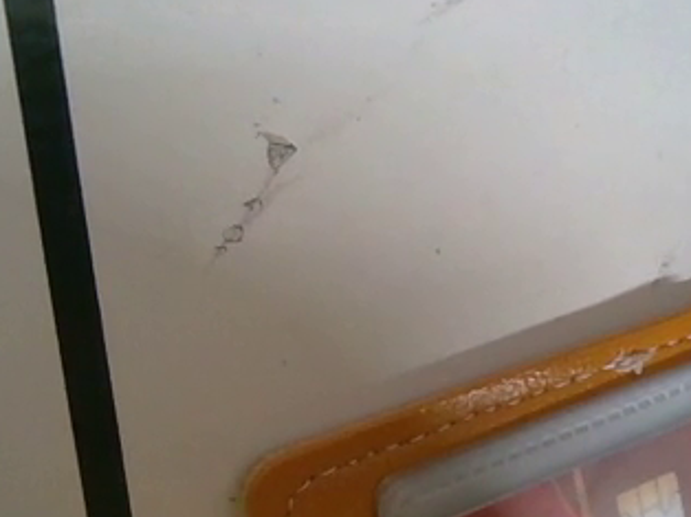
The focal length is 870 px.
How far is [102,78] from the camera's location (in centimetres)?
8.3

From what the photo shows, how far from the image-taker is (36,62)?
0.266ft

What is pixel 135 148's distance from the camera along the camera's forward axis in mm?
84

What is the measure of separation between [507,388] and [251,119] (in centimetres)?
3.9

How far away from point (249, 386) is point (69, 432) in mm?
17

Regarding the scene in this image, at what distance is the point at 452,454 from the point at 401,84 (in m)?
0.039

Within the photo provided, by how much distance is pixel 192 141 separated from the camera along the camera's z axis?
0.085 m

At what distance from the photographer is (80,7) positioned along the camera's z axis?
0.082 m

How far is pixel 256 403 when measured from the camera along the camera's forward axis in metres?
0.088

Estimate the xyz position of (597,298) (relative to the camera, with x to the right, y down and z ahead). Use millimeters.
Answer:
(30, 5, 100)

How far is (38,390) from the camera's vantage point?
0.270 feet

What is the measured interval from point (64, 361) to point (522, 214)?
4.9 cm

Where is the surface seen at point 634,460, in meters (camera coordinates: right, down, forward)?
(0.033, 0.023, 0.095)

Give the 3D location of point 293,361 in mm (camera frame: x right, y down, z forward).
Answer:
(-5, 11, 89)

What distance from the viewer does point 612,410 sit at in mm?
95

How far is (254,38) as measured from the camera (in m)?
0.087

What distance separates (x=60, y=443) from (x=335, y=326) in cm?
2.8

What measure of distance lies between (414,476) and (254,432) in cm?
1.7
